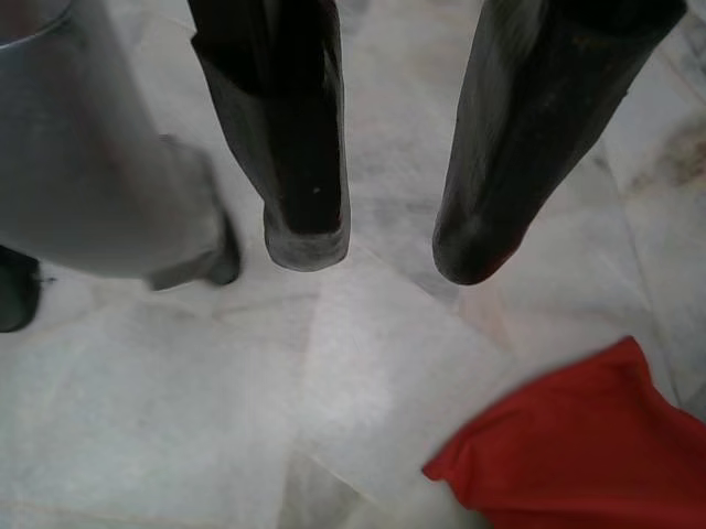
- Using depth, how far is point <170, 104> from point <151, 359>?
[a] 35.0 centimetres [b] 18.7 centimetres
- [a]
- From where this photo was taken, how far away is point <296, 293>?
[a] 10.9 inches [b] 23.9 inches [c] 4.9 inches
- [b]
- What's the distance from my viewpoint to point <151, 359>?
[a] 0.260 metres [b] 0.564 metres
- [b]
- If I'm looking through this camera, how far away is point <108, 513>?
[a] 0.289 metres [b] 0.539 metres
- [b]
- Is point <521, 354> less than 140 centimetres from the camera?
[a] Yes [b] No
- [a]
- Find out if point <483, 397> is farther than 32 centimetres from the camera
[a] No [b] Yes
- [b]
